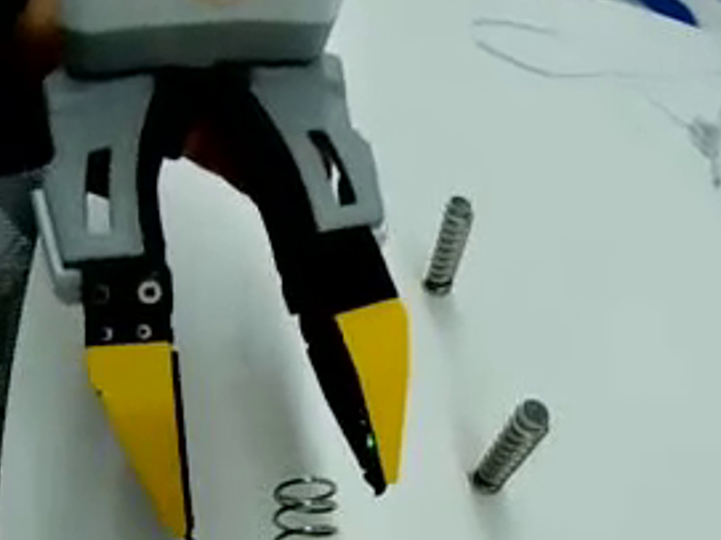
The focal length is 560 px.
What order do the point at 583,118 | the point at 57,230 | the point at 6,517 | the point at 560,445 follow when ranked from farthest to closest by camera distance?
the point at 583,118
the point at 560,445
the point at 6,517
the point at 57,230

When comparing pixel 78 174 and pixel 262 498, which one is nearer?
pixel 78 174

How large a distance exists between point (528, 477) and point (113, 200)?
204 mm

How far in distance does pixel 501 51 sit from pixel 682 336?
15.13 inches

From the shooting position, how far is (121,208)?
13.2cm

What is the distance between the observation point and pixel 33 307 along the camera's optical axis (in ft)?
0.89

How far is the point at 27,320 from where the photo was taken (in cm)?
26.3

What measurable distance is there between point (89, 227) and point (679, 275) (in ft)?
1.21

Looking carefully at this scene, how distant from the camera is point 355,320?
0.14m

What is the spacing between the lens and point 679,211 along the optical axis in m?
0.41

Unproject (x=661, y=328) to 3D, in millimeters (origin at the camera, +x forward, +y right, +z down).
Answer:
(314, 188, 27)

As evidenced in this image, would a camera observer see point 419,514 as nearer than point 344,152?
No

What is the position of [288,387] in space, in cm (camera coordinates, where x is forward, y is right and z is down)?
(25.2, -3.3, 5.4)

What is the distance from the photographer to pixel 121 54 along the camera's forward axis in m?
0.14

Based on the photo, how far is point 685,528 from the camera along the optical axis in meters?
0.22

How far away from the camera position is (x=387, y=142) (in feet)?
1.33

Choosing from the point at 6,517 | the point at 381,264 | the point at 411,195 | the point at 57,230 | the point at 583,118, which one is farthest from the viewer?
the point at 583,118

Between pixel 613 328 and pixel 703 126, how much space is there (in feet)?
1.07

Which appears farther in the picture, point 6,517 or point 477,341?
point 477,341

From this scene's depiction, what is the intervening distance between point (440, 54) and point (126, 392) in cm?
51.2

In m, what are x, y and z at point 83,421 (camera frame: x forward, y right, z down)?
(0.226, -0.126, 0.065)

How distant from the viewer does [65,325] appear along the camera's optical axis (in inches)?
10.31

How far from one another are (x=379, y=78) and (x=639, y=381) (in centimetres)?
33.4
